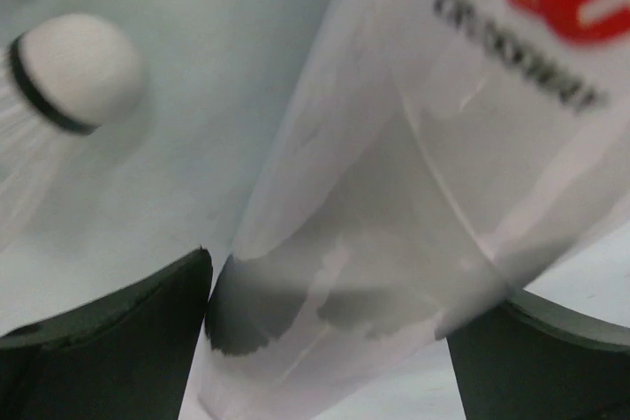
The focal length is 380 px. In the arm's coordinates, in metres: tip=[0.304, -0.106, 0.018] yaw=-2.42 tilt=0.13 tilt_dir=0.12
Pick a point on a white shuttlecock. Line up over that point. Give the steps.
White shuttlecock: at (39, 90)
Spot straight below the gripper: (323, 254)
Gap right in the image: about -0.063 m
Gap up in the image: about 0.077 m
Image right, in the arm's axes = (cos(yaw), sin(yaw)) = (cos(-2.42), sin(-2.42)) = (-0.751, -0.661)
Image up, in the arm's axes = (-sin(yaw), cos(yaw)) = (0.661, -0.751)
Move = gap right * image right + gap up * image up = -0.063 * (-0.751, -0.661) + 0.077 * (0.661, -0.751) = (0.098, -0.016) m
Target = tip + move = (0.304, -0.106) + (0.098, -0.016) = (0.402, -0.122) m
Length of the move = sqrt(0.098^2 + (-0.016)^2) = 0.099 m
Already lined up (within 0.02 m)? 0.099 >= 0.02, so no
